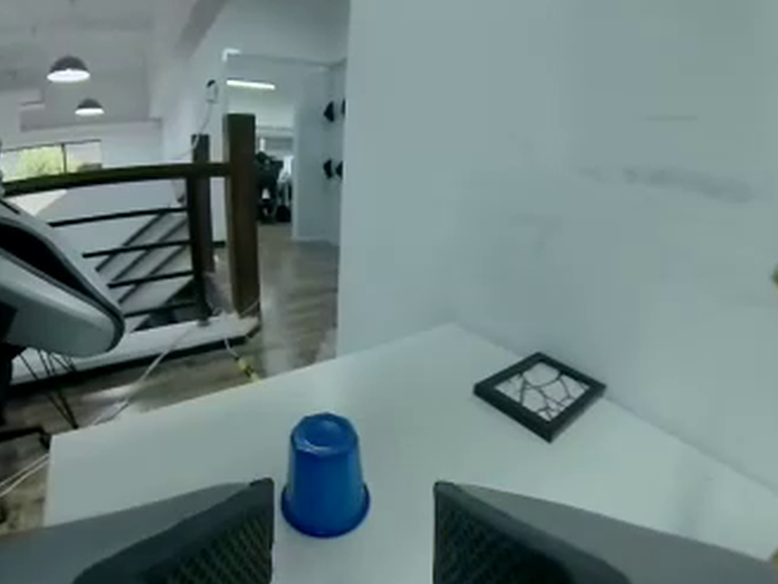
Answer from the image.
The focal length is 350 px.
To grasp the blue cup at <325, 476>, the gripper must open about 0.05 meters.
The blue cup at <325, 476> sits 0.24 meters from the camera.
